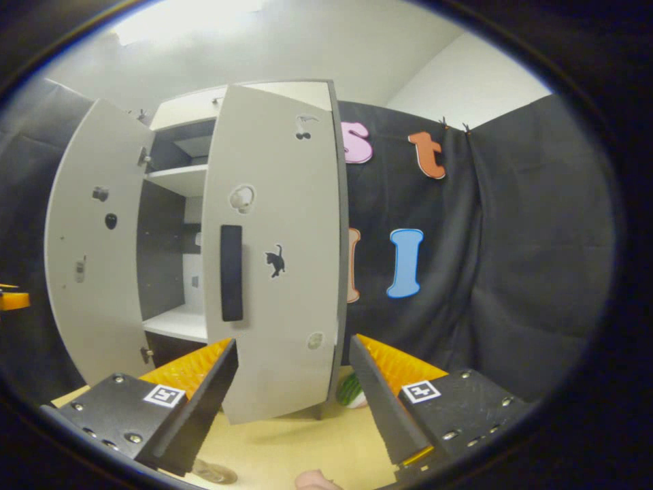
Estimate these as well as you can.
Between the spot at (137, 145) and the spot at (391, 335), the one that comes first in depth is the spot at (137, 145).
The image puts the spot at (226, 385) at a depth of 10 cm.
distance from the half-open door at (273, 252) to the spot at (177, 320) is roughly 40 cm
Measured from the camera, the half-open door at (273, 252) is 35 cm away.
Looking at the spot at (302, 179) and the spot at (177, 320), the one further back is the spot at (177, 320).
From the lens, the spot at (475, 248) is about 90 cm away.
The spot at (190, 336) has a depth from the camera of 40 cm.
